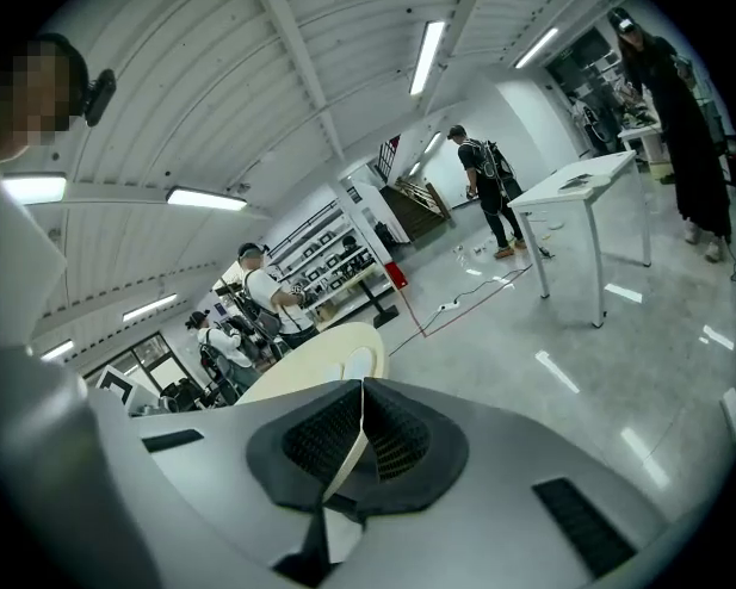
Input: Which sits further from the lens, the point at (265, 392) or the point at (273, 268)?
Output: the point at (273, 268)
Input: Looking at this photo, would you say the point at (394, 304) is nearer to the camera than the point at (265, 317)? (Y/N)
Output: N
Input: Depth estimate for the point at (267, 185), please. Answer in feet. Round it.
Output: ~9 ft
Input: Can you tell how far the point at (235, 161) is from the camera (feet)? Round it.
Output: ~6 ft
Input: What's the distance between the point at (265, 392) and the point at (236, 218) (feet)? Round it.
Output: ~12 ft
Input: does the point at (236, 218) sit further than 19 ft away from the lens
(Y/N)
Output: N
